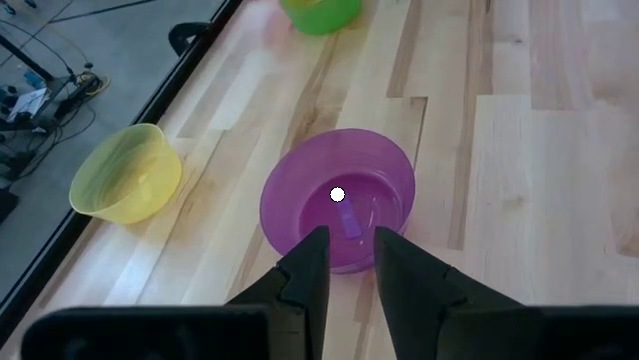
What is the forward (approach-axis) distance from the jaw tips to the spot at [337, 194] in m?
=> about 0.175m
